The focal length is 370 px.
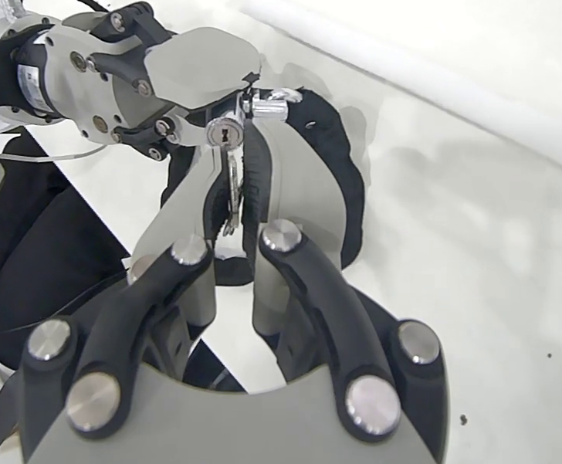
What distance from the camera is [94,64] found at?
0.148 metres

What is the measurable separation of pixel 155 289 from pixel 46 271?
25.68 inches

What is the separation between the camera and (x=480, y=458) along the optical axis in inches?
10.18

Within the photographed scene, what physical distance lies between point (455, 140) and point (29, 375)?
22.0 centimetres

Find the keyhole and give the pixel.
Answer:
(224, 133)

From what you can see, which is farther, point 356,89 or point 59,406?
point 356,89

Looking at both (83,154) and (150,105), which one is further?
(83,154)

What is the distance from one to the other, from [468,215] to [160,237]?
7.45 inches

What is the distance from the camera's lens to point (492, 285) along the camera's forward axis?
22.6 centimetres

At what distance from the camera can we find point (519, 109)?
15.9 cm

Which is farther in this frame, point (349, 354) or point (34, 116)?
point (34, 116)

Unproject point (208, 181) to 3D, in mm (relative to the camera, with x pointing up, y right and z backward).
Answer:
(15, -22, -108)

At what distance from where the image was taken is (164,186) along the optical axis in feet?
1.134

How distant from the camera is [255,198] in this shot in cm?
11.1

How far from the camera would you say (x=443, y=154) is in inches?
8.58

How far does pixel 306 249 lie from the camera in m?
0.088

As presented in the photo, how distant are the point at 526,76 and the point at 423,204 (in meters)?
0.095

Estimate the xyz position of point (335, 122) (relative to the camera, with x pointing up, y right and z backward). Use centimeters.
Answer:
(6.6, 3.2, -22.0)
